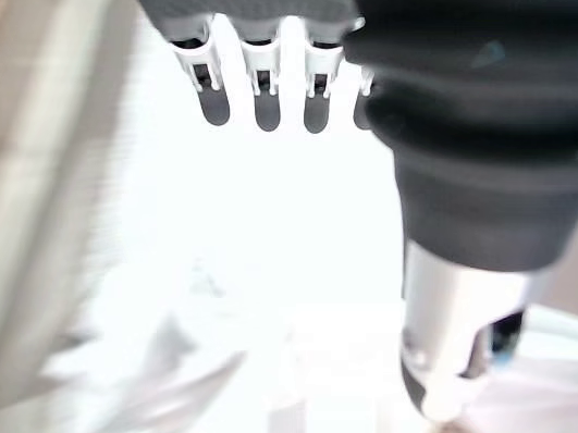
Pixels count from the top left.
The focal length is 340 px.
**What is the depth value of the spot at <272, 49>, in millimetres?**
approx. 141 millimetres

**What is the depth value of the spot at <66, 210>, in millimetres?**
approx. 399 millimetres

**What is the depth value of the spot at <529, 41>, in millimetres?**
approx. 48 millimetres

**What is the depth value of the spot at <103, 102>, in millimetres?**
approx. 442 millimetres

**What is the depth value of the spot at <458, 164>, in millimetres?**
approx. 61 millimetres

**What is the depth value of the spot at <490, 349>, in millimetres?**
approx. 85 millimetres

